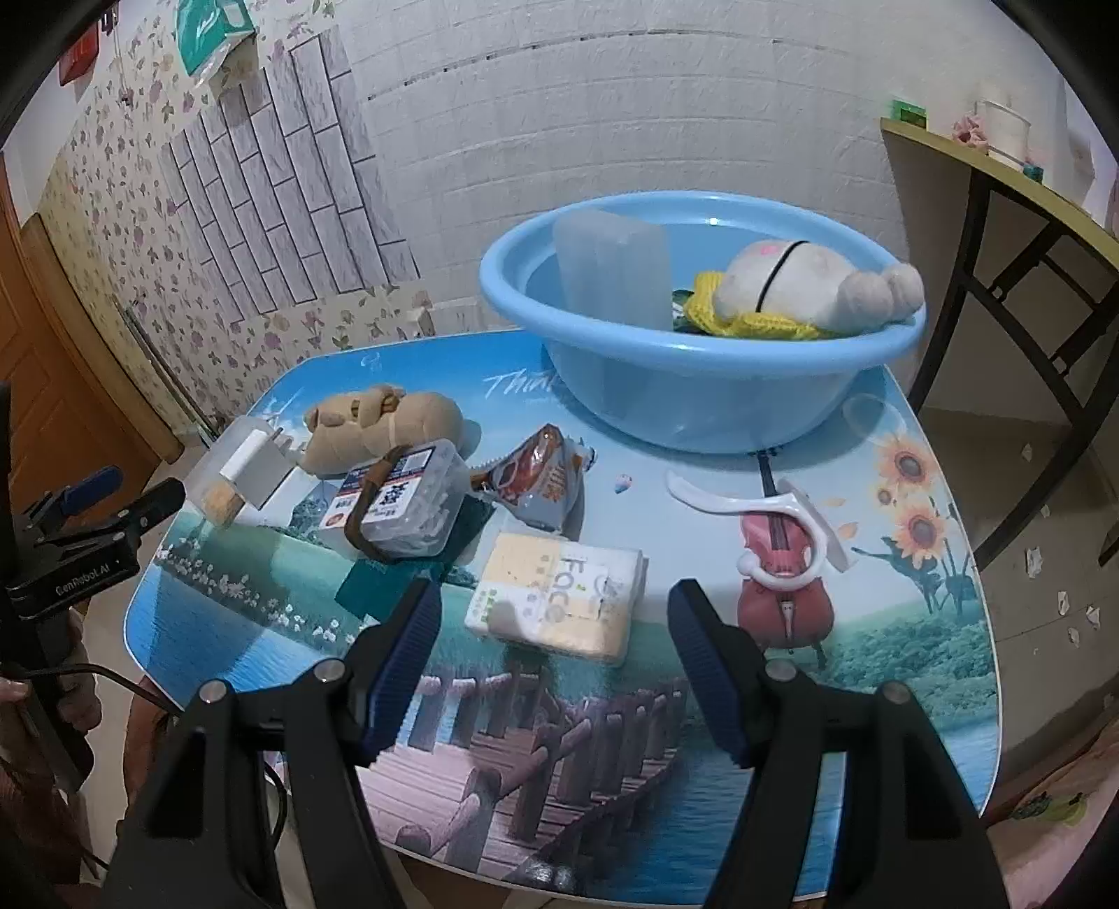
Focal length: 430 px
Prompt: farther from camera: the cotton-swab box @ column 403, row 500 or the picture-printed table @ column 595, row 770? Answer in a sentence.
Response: The more distant is the cotton-swab box.

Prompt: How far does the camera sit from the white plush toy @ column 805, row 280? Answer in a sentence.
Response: It's about 15.0cm away.

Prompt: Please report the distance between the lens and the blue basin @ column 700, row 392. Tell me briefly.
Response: Estimated at 16.8cm.

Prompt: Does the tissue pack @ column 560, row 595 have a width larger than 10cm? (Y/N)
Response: N

